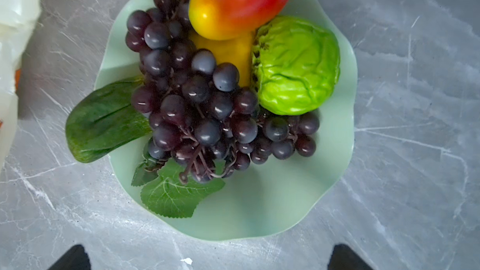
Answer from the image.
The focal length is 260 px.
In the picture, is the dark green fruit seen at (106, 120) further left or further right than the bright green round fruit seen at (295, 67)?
left

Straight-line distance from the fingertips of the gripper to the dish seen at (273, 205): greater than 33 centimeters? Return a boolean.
false

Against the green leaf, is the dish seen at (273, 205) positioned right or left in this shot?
right

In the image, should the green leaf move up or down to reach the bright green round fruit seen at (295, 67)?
up

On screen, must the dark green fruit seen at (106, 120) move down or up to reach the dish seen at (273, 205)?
down

